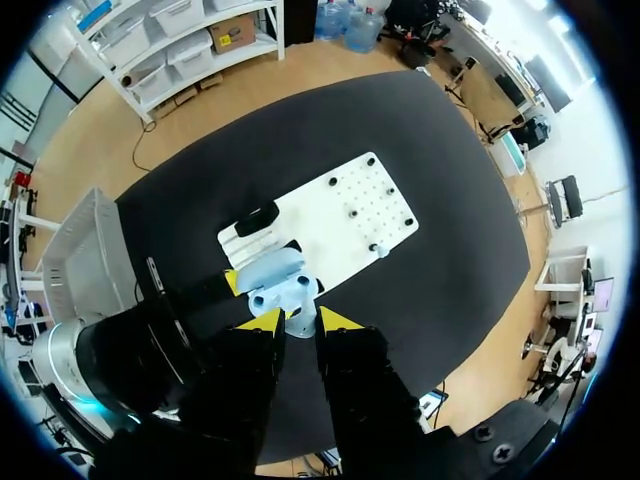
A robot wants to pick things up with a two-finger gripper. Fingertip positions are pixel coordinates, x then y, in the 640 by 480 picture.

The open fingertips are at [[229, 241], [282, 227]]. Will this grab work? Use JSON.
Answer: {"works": false, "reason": "slips"}

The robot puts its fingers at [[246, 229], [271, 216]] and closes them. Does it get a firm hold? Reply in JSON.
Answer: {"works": false, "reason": "too_narrow"}

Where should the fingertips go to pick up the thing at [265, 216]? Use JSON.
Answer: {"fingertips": [[252, 209], [266, 237]]}

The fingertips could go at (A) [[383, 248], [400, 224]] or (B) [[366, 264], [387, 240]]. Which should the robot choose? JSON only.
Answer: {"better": "B", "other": "finger_hits_object"}

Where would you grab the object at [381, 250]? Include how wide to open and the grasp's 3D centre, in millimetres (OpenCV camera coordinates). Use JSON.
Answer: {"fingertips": [[368, 260], [382, 241]], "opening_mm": 38, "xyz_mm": [103, 27, 312]}

